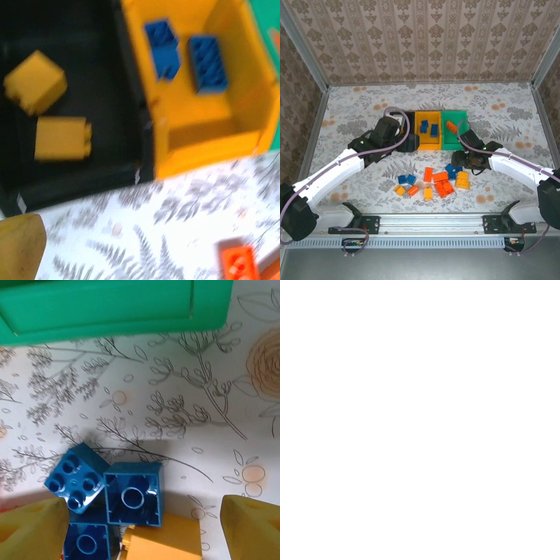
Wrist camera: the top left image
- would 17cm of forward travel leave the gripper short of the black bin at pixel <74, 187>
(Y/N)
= N
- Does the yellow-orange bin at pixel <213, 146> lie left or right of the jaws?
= right
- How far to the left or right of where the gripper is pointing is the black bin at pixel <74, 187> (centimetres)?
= 8.1 to the left
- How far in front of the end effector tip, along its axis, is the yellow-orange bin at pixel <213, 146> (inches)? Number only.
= 5.7
